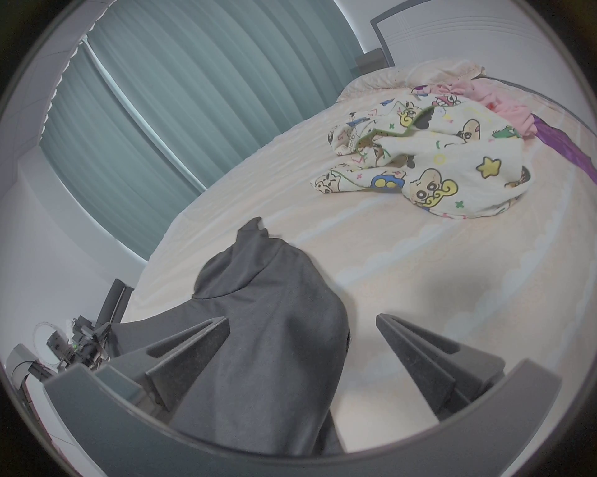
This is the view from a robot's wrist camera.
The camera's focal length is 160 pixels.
- less depth (point (399, 370) vs point (350, 303)): point (399, 370)
- less depth (point (186, 190) vs point (385, 270)): point (385, 270)
- less depth (point (359, 351) vs point (194, 145)): point (359, 351)
- distance camera to point (322, 155): 33 centimetres
- point (399, 370)–point (194, 145) distance: 162 centimetres
